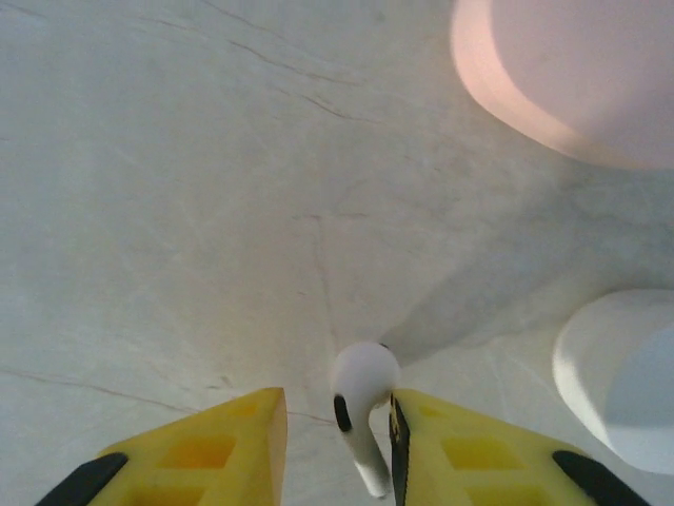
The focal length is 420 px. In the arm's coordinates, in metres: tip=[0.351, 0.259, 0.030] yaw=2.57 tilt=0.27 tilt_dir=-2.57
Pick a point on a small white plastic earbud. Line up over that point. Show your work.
Small white plastic earbud: pixel (365, 369)
Going straight down, the gripper lands at: (332, 380)
Error right in the picture ≈ 0.009 m
Error up in the picture ≈ 0.003 m
Picture right, in the arm's axes = (cos(yaw), sin(yaw)) = (cos(2.57), sin(2.57)) = (-0.841, 0.541)
Picture up, in the arm's axes = (-sin(yaw), cos(yaw)) = (-0.541, -0.841)
Move = error right × picture right + error up × picture up = 0.009 × (-0.841, 0.541) + 0.003 × (-0.541, -0.841) = (-0.009, 0.002) m
Target = tip + move = (0.351, 0.259) + (-0.009, 0.002) = (0.342, 0.261) m
Distance to move = √((-0.009)² + 0.002²) = 0.009 m
Already lined up (within 0.02 m)? 0.009 < 0.02, so yes
